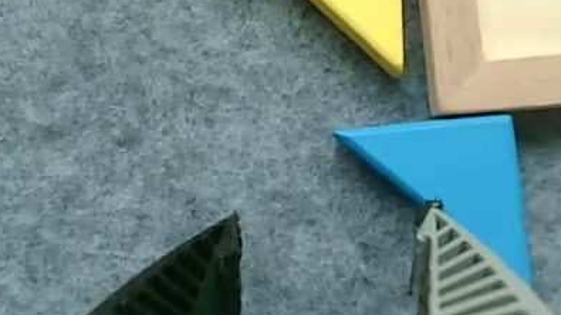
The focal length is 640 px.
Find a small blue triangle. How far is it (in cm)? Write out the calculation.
Pixel: (460, 162)
Edges: (438, 199), (499, 115)
Apparent size = sqrt((499 - 438)**2 + (199 - 115)**2) = 104 px
True size ~ 1.9 cm
Distance = focal length * true size / apparent size = 640 * 1.9 / 104 = 11.7 cm
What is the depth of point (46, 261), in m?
0.135
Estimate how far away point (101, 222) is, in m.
0.134
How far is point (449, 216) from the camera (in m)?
0.121
